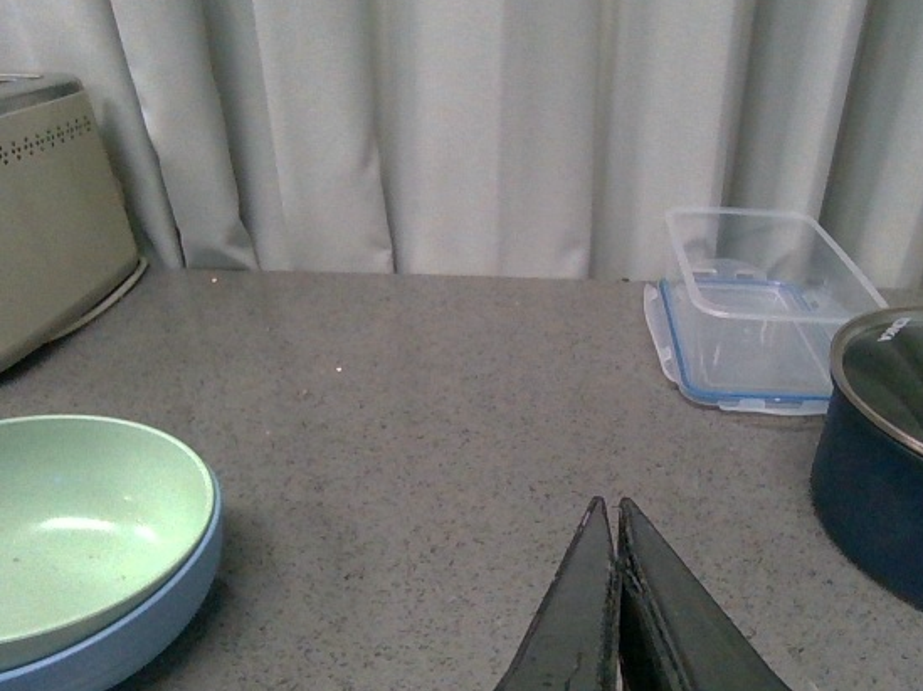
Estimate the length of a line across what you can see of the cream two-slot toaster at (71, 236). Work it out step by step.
Physical size ≈ 21.2 cm
Endpoints: (71, 78), (71, 325)
Apparent size = 325 - 78 = 247 px
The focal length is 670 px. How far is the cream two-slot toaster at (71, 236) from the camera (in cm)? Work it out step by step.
Distance from the camera = focal length * physical size / apparent size = 670 * 21.2 / 247 = 57.5 cm
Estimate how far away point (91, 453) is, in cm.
34.6
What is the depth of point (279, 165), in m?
0.62
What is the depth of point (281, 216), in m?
0.67
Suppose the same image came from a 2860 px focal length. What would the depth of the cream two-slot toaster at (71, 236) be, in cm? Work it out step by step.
Distance from the camera = focal length * physical size / apparent size = 2860 * 21.2 / 247 = 245.5 cm
